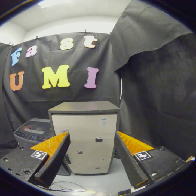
If I drew a straight line from the spot at pixel (39, 113) to the beige cabinet seen at (88, 144), how long would it be? [cm] Roughly is fine. Leave out the unit.
89
Report the depth value at the beige cabinet seen at (88, 144). [cm] Roughly is fine. Leave out the unit.
45
Which is the far one, the spot at pixel (39, 113) or the spot at pixel (31, 124)?
spot at pixel (39, 113)
Tell me if the spot at pixel (58, 109) is farther away than the spot at pixel (42, 65).
no
Is the camera closer to the spot at pixel (119, 118) than to the spot at pixel (28, 110)?
yes
